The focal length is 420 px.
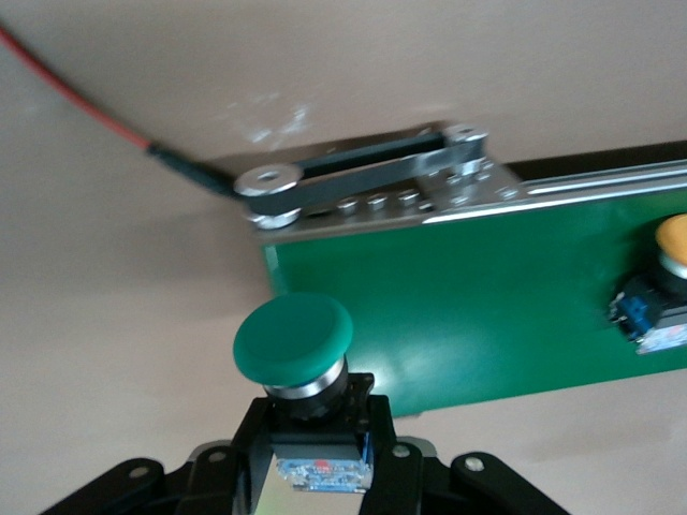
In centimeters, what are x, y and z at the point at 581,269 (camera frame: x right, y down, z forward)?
(12.6, 0.4, 22.1)

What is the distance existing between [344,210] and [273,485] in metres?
0.38

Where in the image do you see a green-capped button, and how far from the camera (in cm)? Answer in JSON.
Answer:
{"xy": [295, 340], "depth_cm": 13.0}

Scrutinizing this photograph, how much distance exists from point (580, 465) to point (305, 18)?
0.58 metres

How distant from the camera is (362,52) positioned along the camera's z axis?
0.21 metres

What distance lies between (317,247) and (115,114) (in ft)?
0.42

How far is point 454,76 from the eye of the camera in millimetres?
223

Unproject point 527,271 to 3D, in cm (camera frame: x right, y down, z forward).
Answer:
(9.5, 0.5, 21.7)

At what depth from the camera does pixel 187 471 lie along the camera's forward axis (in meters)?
0.12

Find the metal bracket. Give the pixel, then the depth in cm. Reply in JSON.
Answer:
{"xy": [365, 182], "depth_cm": 19.2}

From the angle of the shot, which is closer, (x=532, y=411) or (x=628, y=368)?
(x=628, y=368)

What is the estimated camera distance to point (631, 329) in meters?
0.24

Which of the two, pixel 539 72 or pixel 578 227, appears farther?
pixel 539 72

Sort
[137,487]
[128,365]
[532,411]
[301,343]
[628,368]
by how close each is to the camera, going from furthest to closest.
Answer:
[532,411], [128,365], [628,368], [301,343], [137,487]

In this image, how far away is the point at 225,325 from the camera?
0.999 feet

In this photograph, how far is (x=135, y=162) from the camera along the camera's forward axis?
0.23 metres

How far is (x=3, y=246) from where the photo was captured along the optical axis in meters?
0.25

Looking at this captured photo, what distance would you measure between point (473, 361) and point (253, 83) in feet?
0.66

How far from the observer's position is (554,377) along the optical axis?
27.1 centimetres
